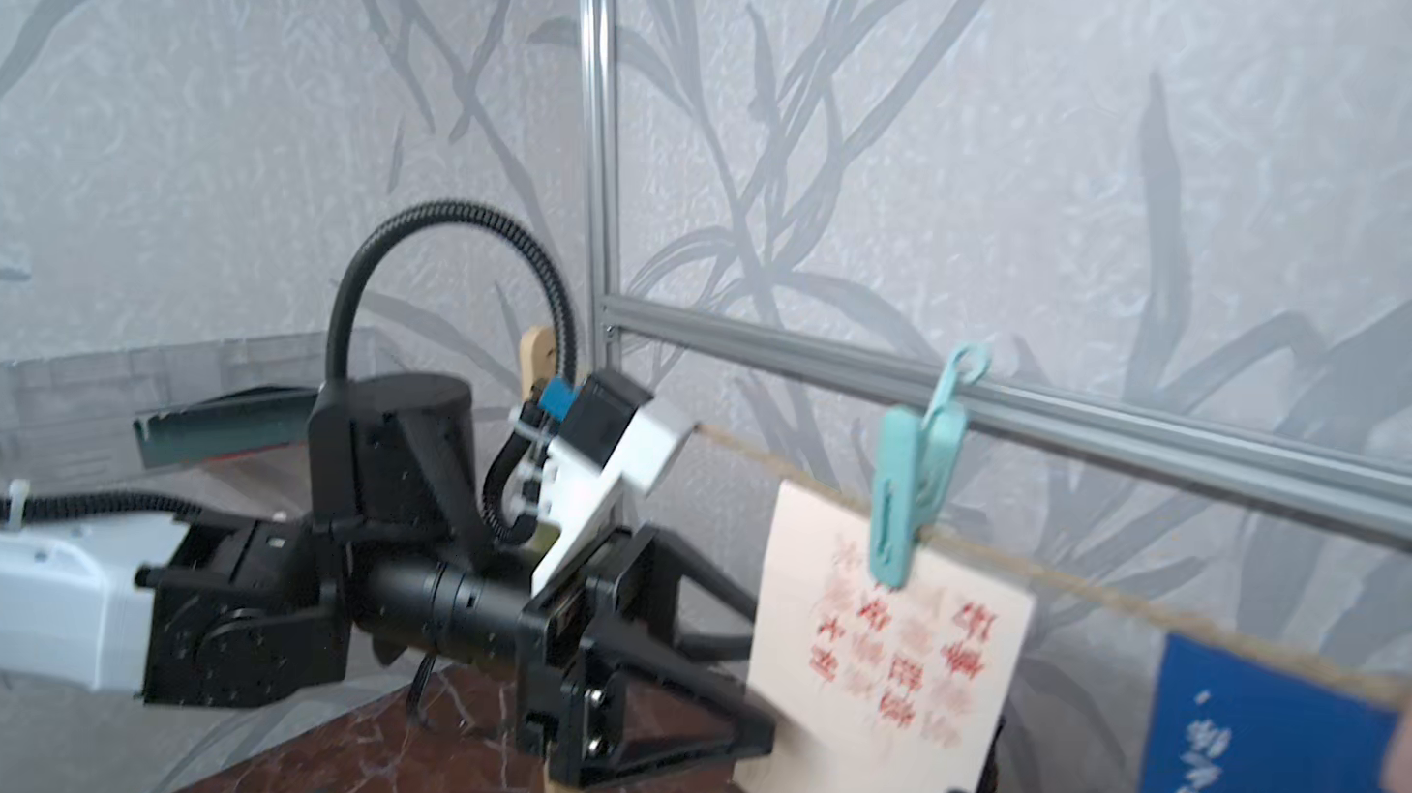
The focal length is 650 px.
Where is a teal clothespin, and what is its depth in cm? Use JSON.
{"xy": [920, 442], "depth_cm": 20.7}
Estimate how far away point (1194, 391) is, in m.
0.43
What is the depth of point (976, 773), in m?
0.21
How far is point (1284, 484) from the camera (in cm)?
37.9
